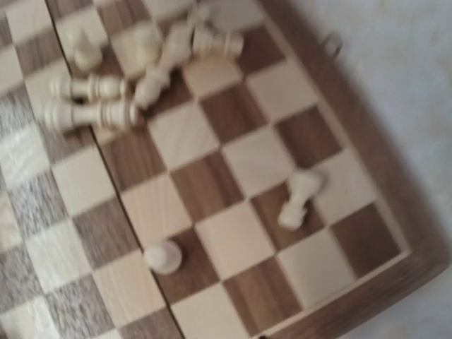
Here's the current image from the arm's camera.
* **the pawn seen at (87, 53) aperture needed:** 1.3 cm.
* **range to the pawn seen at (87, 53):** 18.9 cm.
